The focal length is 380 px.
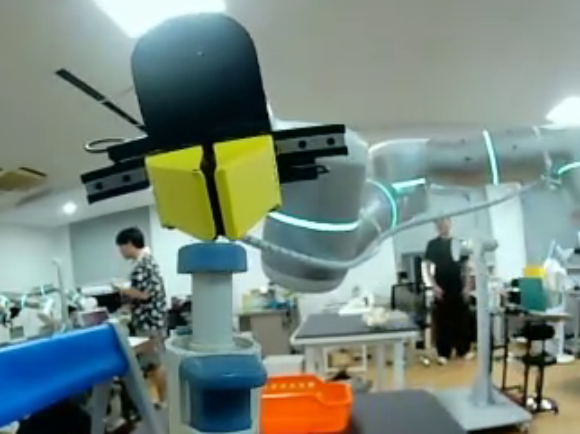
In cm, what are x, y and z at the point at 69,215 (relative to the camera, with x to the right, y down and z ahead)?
(-334.2, -17.2, 522.0)

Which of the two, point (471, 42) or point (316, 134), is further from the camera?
point (471, 42)

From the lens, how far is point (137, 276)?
307.6 cm

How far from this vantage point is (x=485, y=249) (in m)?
2.401

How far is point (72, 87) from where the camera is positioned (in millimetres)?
2370

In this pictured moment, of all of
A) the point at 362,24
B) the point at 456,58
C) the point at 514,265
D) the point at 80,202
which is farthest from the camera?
the point at 514,265

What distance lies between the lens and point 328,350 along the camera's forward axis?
4046 millimetres

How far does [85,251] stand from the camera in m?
5.598

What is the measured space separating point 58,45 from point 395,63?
94.69 inches

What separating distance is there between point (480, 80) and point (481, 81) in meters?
0.054

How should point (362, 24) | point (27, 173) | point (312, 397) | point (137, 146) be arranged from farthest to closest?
point (27, 173) → point (362, 24) → point (312, 397) → point (137, 146)

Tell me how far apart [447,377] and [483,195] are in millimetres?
3344

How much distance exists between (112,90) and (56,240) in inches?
167.99

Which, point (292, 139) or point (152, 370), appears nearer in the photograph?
point (292, 139)

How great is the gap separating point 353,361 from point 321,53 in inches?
128.62

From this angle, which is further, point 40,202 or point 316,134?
point 40,202

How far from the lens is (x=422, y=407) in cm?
74.6

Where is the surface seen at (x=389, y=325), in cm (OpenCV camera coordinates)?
(56.8, 56.6, 201.7)

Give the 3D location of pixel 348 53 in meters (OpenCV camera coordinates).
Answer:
(0.483, -1.256, 2.703)

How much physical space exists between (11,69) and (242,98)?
102.12 inches

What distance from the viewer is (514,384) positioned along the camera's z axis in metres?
2.805

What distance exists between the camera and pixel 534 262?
5.168 meters

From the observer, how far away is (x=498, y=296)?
390.8cm
